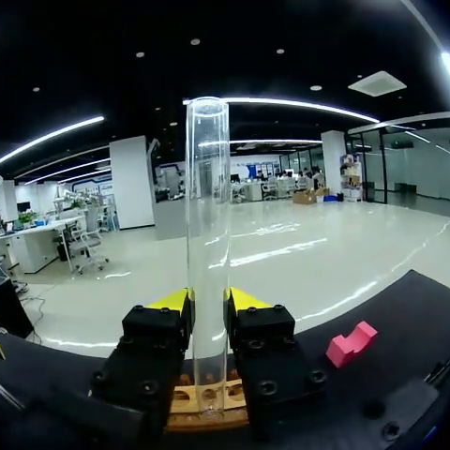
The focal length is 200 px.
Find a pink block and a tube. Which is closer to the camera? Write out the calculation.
Pink block: pixel (342, 351), depth ≈ 19.3 cm
Tube: pixel (206, 155), depth ≈ 8.9 cm
Comparison: 8.9 < 19.3
Answer: tube
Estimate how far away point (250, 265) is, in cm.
241.4
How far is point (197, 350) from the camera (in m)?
0.093
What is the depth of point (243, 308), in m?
0.085
